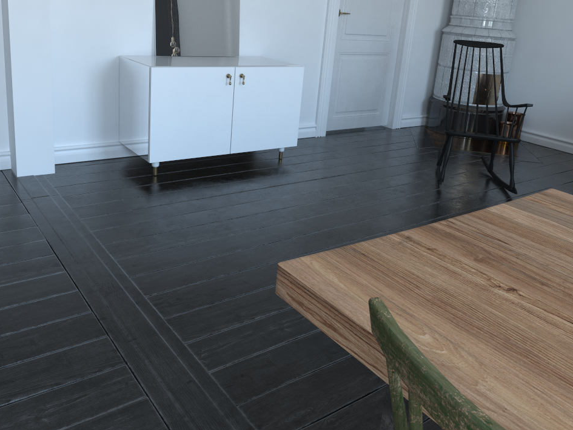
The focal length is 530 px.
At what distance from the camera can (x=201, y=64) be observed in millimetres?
7407

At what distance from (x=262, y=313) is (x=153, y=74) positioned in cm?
176

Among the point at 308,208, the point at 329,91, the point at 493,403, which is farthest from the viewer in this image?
the point at 329,91

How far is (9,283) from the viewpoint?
7.20 feet

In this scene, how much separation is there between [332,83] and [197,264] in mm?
2935

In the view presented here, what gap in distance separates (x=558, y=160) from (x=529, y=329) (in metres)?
4.54

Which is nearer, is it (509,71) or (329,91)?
(329,91)

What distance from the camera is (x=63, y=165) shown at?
11.7 ft

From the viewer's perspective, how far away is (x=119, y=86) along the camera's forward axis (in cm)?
363

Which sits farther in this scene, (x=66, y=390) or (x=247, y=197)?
(x=247, y=197)

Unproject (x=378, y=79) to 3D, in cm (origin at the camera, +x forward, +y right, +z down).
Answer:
(524, 92, -135)

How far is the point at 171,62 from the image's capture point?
7.23 m

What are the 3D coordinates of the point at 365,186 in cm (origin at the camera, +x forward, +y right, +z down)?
(371, 55, -20)

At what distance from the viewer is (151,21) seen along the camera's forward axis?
11.8 feet

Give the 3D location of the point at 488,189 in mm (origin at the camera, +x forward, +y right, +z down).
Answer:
(3883, 1458, -187)

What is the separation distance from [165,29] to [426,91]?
312 centimetres

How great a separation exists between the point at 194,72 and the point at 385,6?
8.11ft

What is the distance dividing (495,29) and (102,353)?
470cm

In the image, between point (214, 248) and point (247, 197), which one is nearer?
point (214, 248)

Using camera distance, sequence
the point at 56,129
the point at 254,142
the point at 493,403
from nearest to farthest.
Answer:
the point at 493,403, the point at 56,129, the point at 254,142

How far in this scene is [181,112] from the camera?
11.1 feet

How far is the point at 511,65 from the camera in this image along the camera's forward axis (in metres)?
5.45

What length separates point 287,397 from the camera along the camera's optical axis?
5.73 ft
